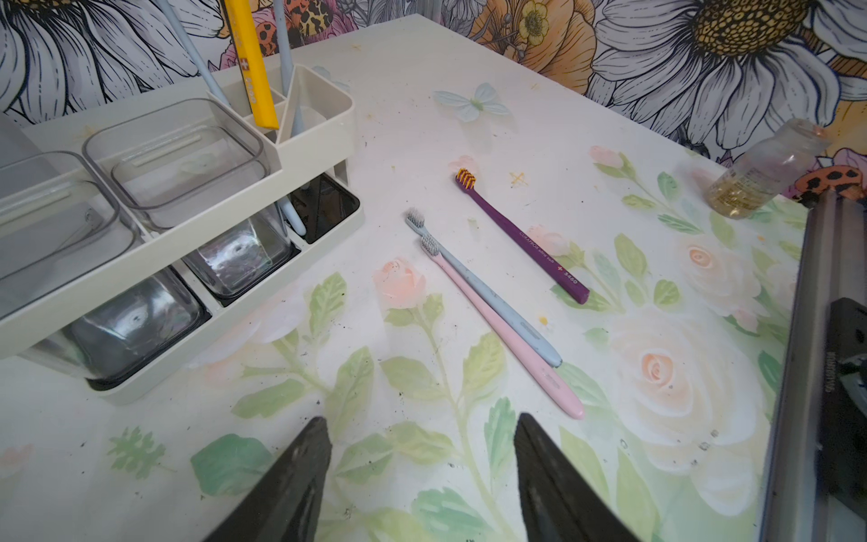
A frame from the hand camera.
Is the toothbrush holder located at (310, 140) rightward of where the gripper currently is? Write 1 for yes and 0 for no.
0
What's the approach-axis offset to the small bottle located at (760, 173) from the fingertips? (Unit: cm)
Approximately 26.8 centimetres.
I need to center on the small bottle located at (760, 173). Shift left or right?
Easy: right.
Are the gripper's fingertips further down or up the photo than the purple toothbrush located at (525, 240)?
In the photo, the gripper's fingertips appear further down.
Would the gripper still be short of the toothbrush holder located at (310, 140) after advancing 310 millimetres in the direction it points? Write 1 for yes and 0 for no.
0
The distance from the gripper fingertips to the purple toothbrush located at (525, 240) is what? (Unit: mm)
My estimate: 243 millimetres.
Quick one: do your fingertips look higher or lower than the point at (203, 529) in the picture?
The fingertips are higher in the picture.
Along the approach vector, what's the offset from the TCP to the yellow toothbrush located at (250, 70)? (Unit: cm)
13.6 centimetres more.
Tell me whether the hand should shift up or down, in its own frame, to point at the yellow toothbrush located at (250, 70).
It's up in the gripper's frame.
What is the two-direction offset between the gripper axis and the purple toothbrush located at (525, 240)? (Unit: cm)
You'd move 10.2 centimetres to the right and 3.1 centimetres down.
